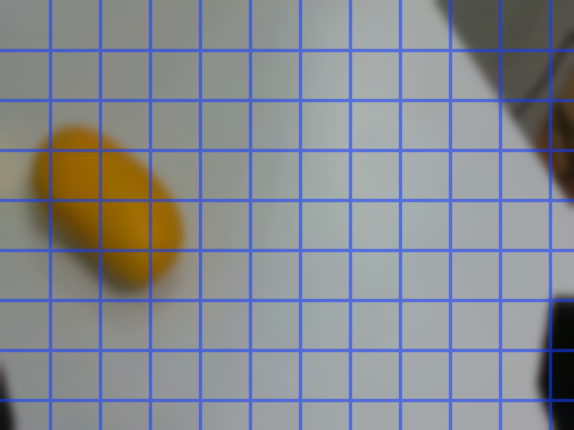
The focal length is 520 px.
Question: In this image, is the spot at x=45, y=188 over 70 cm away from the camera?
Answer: No

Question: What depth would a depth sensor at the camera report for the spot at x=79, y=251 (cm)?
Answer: 34.8

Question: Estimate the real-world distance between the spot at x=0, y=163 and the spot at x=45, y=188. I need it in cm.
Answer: 8.7

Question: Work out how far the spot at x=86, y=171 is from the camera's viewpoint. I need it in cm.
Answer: 31.7

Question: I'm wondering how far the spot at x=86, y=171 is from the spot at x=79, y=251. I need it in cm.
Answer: 6.1

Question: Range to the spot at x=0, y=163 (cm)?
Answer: 38.0

